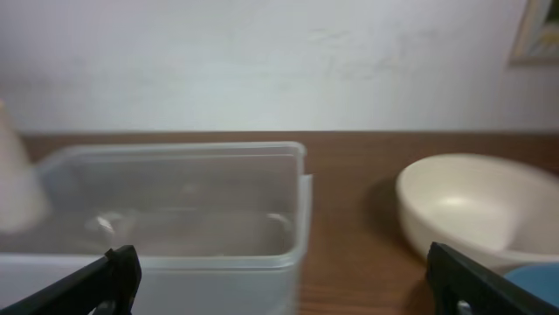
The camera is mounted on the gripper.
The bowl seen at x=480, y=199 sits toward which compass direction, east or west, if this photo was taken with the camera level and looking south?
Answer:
West
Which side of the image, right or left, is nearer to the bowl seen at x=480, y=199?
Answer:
Right
